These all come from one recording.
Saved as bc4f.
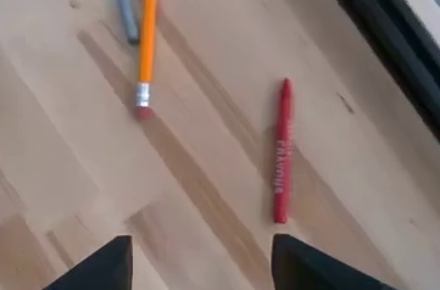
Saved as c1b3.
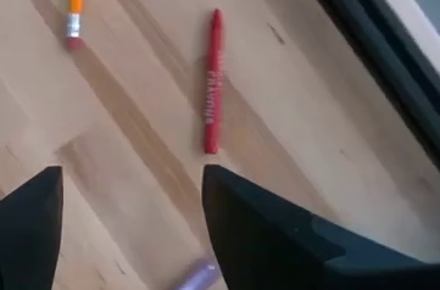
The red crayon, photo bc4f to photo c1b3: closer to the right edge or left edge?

left edge

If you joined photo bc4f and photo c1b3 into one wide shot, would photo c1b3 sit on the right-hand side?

yes

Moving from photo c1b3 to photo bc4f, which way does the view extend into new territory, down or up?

up

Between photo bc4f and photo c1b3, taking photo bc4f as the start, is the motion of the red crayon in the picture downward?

no

